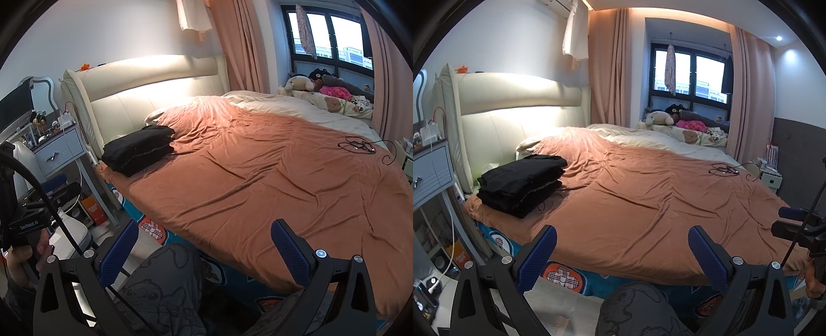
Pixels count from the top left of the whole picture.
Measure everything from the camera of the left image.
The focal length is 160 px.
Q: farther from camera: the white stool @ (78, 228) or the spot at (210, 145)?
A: the spot at (210, 145)
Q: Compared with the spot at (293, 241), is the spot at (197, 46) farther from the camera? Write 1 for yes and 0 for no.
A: 1
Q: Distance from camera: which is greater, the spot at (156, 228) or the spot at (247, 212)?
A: the spot at (156, 228)
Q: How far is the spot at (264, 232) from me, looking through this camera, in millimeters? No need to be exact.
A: 251 millimeters
